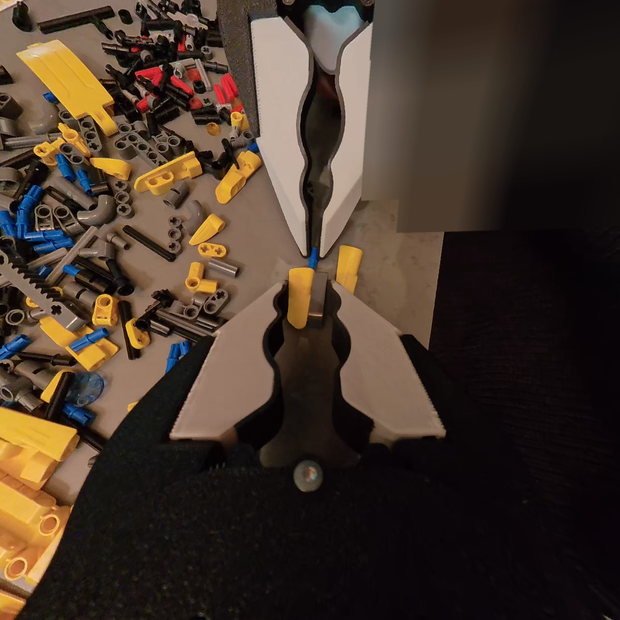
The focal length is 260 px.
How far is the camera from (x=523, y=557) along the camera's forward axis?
45mm

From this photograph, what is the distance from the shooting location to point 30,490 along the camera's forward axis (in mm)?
111

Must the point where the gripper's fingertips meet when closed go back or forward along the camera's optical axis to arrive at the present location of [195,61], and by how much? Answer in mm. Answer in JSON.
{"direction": "forward", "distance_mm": 24}

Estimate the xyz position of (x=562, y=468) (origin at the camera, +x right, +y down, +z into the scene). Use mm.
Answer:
(148, 93, 153)

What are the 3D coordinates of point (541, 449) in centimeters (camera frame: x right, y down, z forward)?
(14.5, 8.7, 16.3)

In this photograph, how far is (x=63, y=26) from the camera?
0.17 metres

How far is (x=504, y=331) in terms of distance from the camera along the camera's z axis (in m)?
0.19

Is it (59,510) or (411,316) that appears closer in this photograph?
(59,510)

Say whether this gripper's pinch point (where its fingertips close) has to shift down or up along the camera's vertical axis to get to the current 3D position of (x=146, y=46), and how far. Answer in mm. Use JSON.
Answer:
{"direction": "up", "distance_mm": 157}

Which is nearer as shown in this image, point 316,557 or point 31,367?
point 316,557

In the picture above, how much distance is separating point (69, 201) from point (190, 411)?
147mm

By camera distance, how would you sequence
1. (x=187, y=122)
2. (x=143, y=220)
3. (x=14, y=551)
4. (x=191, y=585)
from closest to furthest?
(x=191, y=585)
(x=14, y=551)
(x=143, y=220)
(x=187, y=122)

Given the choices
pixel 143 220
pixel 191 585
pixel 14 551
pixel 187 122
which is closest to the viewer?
pixel 191 585

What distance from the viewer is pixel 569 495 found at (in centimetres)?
14.9

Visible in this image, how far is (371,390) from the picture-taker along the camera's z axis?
7.5 centimetres

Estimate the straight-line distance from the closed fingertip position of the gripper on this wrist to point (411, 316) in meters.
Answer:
0.07

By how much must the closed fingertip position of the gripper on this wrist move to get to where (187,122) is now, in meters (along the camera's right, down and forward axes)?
(-0.080, -0.108, 0.017)

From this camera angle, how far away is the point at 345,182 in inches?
5.08

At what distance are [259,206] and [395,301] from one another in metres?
0.11

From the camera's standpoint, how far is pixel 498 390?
7.37 inches

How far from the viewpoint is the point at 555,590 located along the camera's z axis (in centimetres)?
4.1

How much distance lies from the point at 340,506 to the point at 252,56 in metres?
0.16

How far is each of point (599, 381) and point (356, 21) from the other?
0.22m

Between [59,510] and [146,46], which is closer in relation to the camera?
[59,510]

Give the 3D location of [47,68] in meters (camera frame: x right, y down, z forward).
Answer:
(-0.146, -0.134, 0.144)

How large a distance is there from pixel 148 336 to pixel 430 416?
0.13m

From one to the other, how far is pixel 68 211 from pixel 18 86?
96 millimetres
